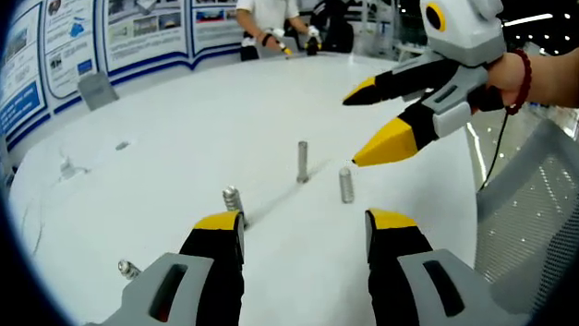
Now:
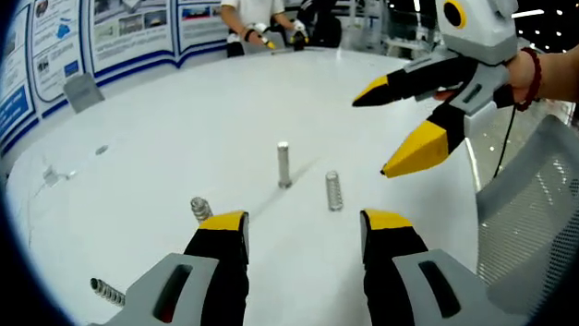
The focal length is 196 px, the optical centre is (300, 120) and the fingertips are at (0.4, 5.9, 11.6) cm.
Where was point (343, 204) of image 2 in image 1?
[354, 198]
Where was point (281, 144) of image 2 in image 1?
[300, 141]
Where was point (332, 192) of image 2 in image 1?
[345, 187]
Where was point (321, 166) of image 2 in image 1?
[335, 163]
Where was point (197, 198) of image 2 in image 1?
[227, 186]
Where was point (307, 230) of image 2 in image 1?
[322, 220]
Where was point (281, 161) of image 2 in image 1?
[300, 157]
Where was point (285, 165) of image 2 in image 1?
[304, 162]
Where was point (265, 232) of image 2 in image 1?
[281, 225]
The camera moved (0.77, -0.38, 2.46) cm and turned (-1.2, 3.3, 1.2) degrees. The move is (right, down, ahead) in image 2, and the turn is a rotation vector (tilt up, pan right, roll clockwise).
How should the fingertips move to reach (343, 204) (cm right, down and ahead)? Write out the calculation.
In image 1: (354, 198)
Lens distortion: small
Corrected for the turn = (354, 198) rotated by (1.2, -3.3, -1.2) degrees = (343, 191)
Parallax in y = 191 − 204 = -13 px
Pixels from centre = 191 − 120 = 71 px
Depth = (focal length × move down − pixels from centre × move ahead) ÷ parallax = (196 × (-0.38) − 71 × 2.46) ÷ (-13) = (-74.48 − 174.66) ÷ (-13) = -249.14 ÷ (-13) = 19.2 cm
Right of the camera ≈ 4.5 cm
Down from the camera ≈ 9.0 cm
Offset = (right, down, depth) − fingertips = (4.5, 9.0, 19.2) − (0.4, 5.9, 11.6) = (4.1, 3.1, 7.6) cm
Between the fingers? no
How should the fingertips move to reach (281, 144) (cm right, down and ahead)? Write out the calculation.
In image 1: (300, 141)
Lens distortion: small
Corrected for the turn = (300, 141) rotated by (1.2, -3.3, -1.2) degrees = (289, 137)
Parallax in x = 289 − 281 = 8 px, too small to triangulate
Depth ≈ 20.1 cm
Right of the camera = (x − centre x) × depth ÷ focal length = (281 − 300) × 20.1 ÷ 196 = -1.9 cm
Down from the camera = (y − centre y) × depth ÷ focal length = (144 − 120) × 20.1 ÷ 196 = 2.5 cm
Offset = (right, down, depth) − fingertips = (-1.9, 2.5, 20.1) − (0.4, 5.9, 11.6) = (-2.3, -3.4, 8.5) cm
Between the fingers? no
